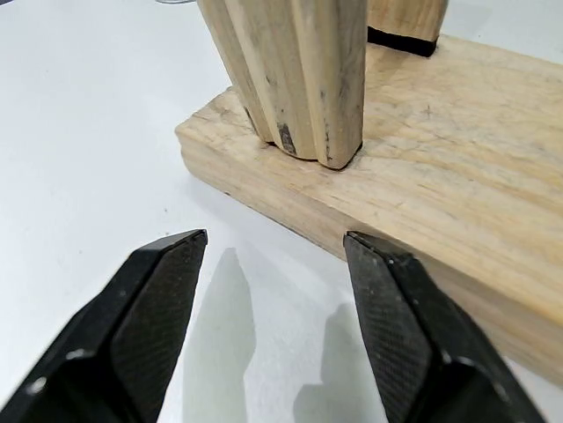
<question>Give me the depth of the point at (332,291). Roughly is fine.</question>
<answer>106 mm.</answer>
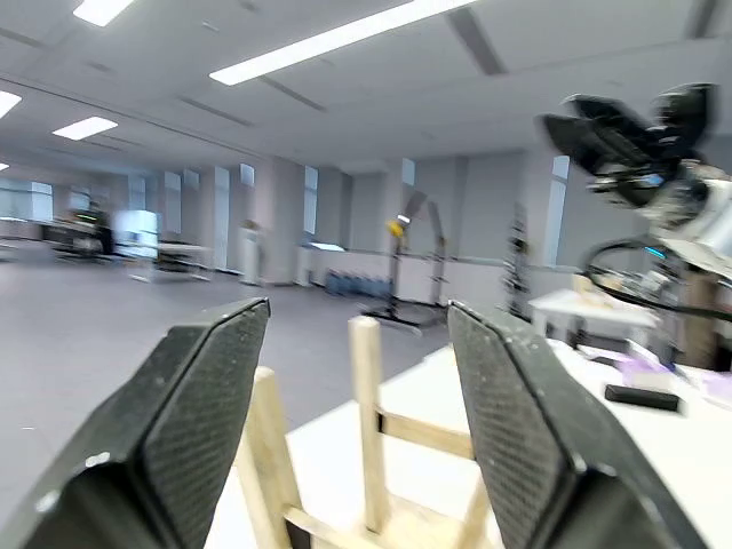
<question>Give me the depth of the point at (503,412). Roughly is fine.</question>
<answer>66 mm.</answer>
